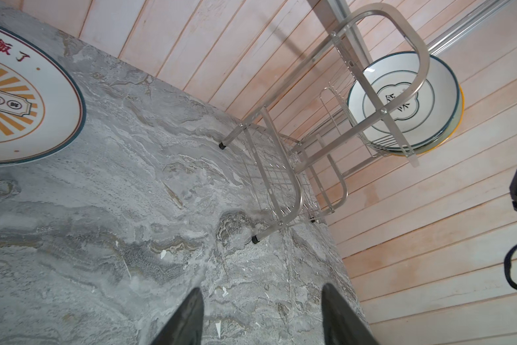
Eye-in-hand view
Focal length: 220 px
Find: distance between gripper tips and the orange-sunburst plate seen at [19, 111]. Report lengths in mm. No need to be exact. -> I estimate 369mm.
